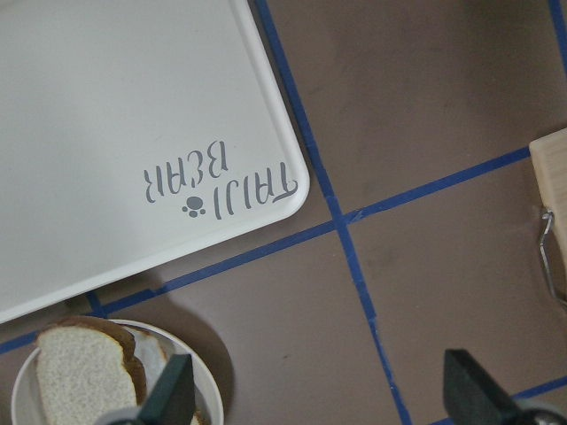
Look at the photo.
The up/down offset of the bread located at (91, 375) from the tool axis, in the gripper's own frame, is 10.6 cm down.
The TCP must translate sideways to align with the bread located at (91, 375), by 18.1 cm to the left.
To be level with the bread located at (91, 375), the gripper must still advance 18.6 cm.
